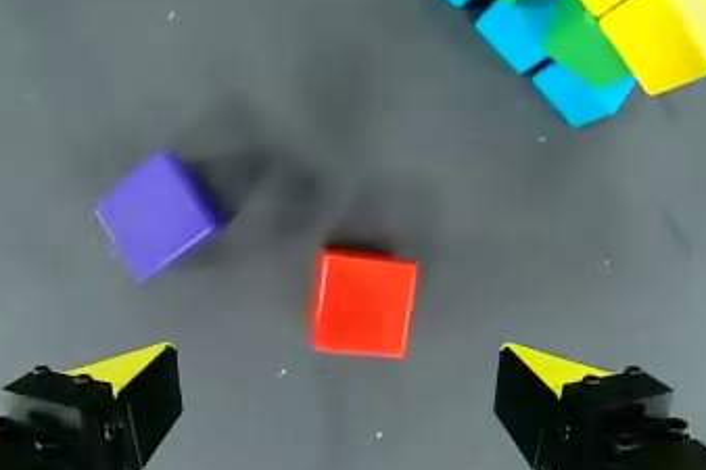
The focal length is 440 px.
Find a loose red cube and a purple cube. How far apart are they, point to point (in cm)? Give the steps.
Loose red cube: at (364, 301), depth ≈ 13.1 cm
Purple cube: at (157, 214), depth ≈ 12.4 cm
Offset across the image ≈ 6.8 cm
Depth offset = 13.1 − 12.4 = 0.7 cm
Distance = √(offset across the image² + depth offset²) = √(6.8² + 0.7²) = 6.8 cm
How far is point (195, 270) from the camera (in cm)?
15.4
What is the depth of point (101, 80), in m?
0.15
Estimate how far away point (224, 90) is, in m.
0.16
